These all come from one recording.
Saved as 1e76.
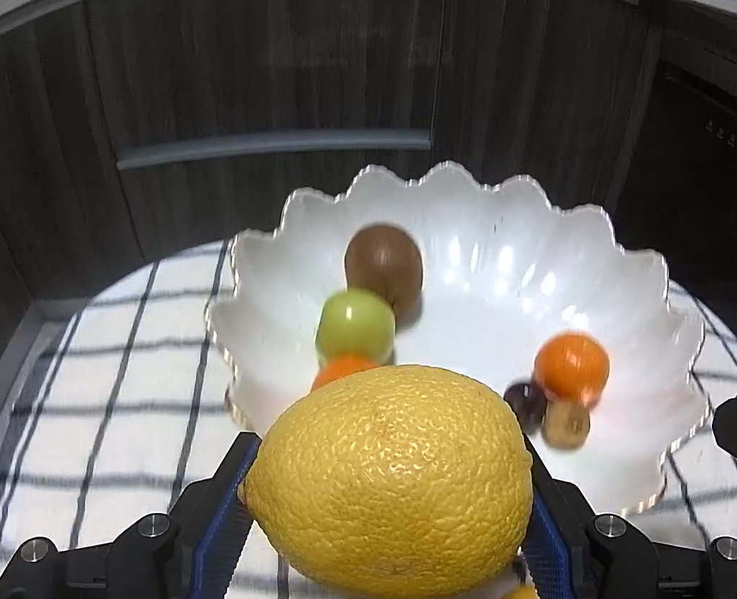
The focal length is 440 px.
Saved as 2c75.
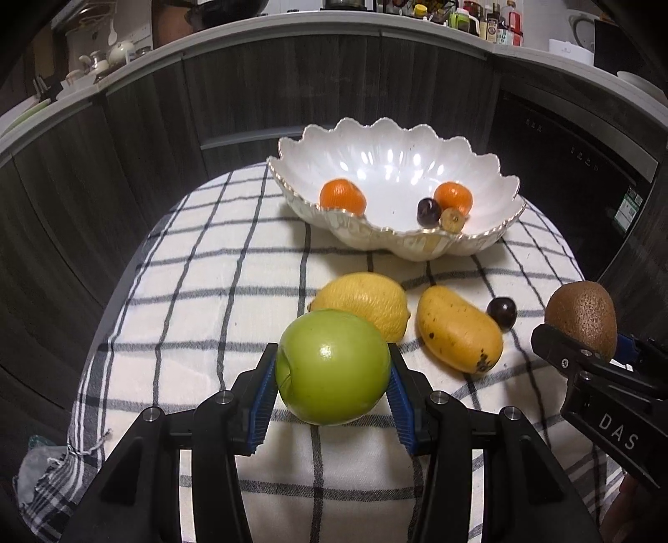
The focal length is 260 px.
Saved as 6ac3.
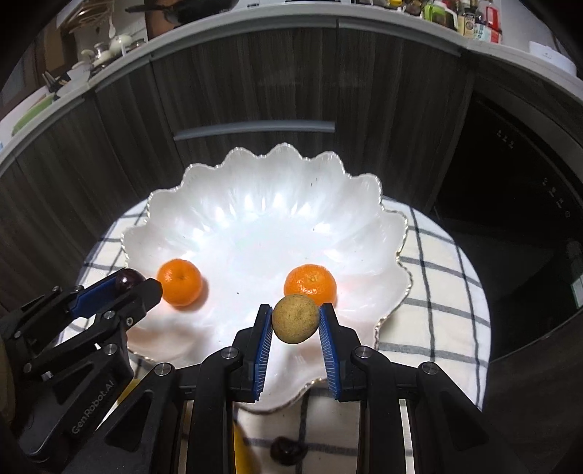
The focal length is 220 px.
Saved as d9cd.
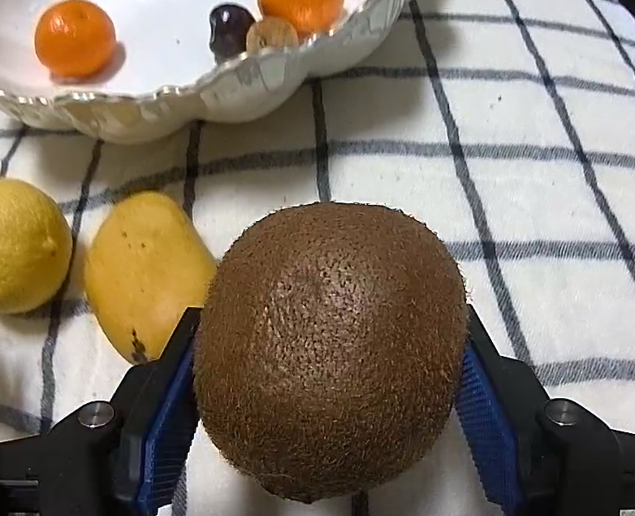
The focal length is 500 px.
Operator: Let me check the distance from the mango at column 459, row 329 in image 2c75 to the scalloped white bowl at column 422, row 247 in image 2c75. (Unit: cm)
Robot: They're about 6.5 centimetres apart.
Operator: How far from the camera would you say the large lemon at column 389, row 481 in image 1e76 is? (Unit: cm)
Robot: Approximately 7.1 centimetres.
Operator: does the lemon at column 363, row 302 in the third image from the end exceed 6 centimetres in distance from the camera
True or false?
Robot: true
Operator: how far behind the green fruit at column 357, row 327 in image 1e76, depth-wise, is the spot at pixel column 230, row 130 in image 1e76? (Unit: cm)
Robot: Depth difference is 46.8 centimetres.
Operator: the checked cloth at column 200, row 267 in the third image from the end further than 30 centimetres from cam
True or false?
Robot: false
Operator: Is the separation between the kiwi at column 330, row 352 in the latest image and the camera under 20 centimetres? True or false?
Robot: true
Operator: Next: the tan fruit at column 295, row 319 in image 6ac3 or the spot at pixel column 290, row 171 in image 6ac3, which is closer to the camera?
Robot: I'd say the tan fruit at column 295, row 319 in image 6ac3.
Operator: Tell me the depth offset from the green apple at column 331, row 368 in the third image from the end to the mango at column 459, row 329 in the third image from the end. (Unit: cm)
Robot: by 6.8 centimetres
